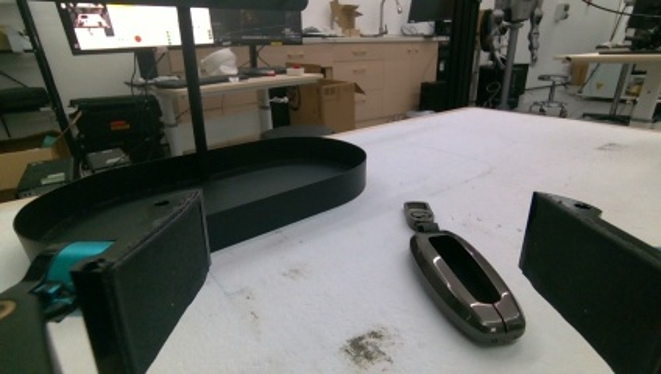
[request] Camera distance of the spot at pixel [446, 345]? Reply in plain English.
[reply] Roughly 0.16 m from the viewpoint.
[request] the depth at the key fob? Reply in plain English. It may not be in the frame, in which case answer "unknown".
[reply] Roughly 0.18 m from the viewpoint.
